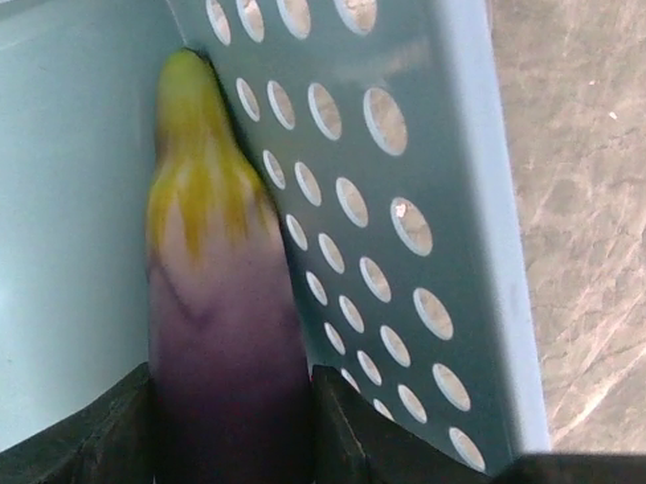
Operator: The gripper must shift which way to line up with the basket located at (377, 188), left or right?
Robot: Pretty sure it's right.
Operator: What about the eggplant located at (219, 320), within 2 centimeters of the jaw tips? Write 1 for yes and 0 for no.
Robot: 0
